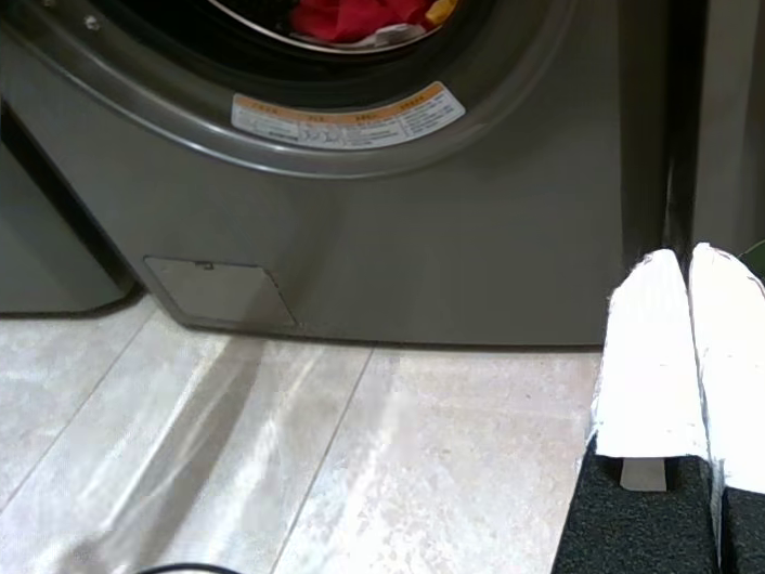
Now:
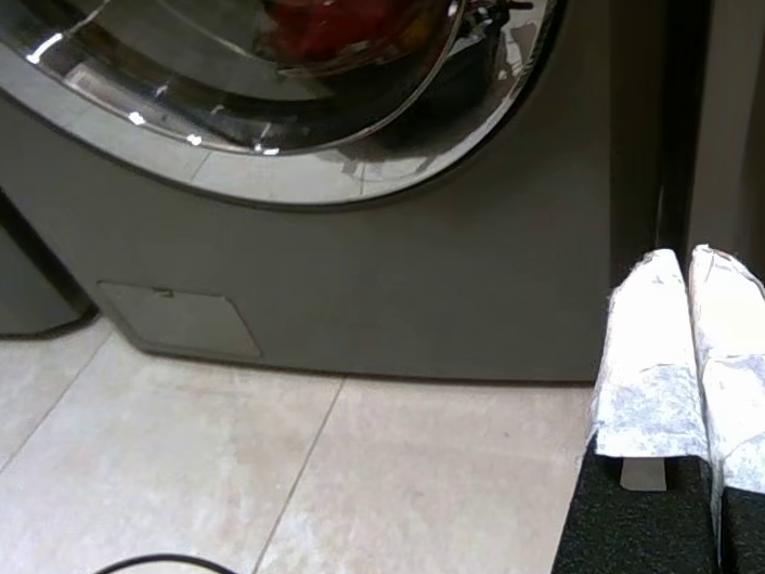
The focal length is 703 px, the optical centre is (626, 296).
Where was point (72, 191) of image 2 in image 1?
[122, 167]
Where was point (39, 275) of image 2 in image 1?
[88, 254]
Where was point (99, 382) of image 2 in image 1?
[145, 356]
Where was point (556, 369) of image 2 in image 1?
[572, 333]
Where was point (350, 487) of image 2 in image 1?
[382, 445]
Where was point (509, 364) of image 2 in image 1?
[529, 328]
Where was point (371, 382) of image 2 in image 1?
[398, 350]
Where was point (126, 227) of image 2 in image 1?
[171, 202]
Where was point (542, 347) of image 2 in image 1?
[560, 310]
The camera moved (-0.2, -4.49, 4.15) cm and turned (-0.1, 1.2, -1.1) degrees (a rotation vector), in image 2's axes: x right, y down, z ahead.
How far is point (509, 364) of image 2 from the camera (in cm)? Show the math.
Match in image 1: (529, 328)
Lens distortion: small
Without the rotation = (529, 328) rotated by (0.1, -1.2, 1.1) degrees = (513, 325)
Disparity in y = 325 − 364 = -39 px
Pixels from centre = 325 − 296 = 29 px
Depth = (focal length × move down − pixels from centre × move ahead) / disparity = (703 × (-4.49) − 29 × 4.15) / (-39) = (-3156.47 − 120.35) / (-39) = -3276.82 / (-39) = 84.0 cm
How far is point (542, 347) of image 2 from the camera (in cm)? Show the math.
Match in image 1: (560, 310)
Lens distortion: small
Without the rotation = (560, 310) rotated by (0.1, -1.2, 1.1) degrees = (545, 307)
Disparity in y = 307 − 347 = -40 px
Pixels from centre = 307 − 296 = 11 px
Depth = (focal length × move down − pixels from centre × move ahead) / disparity = (703 × (-4.49) − 11 × 4.15) / (-40) = (-3156.47 − 45.65) / (-40) = -3202.12 / (-40) = 80.1 cm
